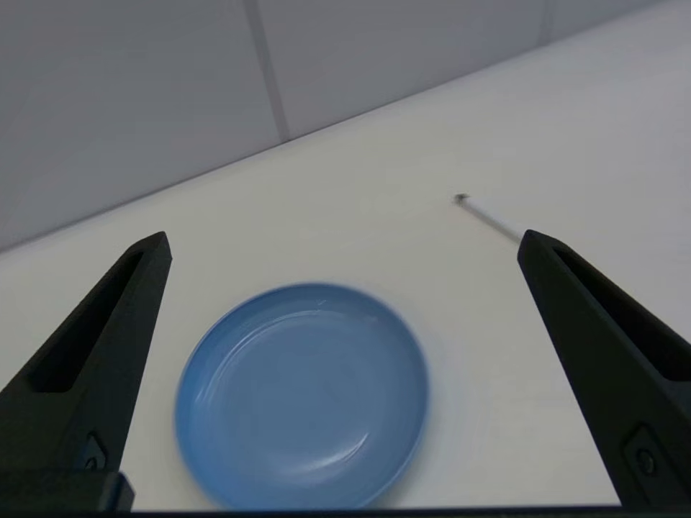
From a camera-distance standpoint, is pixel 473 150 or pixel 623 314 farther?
pixel 473 150

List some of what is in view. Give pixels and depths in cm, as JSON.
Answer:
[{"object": "pen", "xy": [488, 217], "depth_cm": 48.2}, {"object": "plate", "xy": [301, 393], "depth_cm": 37.4}]

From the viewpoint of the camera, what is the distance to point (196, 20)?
48.8 cm

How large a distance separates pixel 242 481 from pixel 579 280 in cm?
30.5

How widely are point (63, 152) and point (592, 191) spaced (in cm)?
57.8

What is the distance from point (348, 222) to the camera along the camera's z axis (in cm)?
50.7

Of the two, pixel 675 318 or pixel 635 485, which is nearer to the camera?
pixel 635 485

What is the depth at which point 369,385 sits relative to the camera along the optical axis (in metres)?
0.372

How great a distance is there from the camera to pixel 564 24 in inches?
27.20

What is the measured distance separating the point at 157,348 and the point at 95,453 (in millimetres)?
387

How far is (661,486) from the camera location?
0.076 m

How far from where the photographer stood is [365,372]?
0.379m

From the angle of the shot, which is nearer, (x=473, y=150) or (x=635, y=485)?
(x=635, y=485)

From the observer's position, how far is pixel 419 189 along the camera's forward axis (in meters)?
0.527

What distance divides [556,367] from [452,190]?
224 mm

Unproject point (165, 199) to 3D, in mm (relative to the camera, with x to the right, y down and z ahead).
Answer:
(-231, -76, 580)

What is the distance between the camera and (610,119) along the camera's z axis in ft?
1.834

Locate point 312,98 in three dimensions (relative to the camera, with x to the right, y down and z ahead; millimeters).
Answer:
(-44, -209, 604)
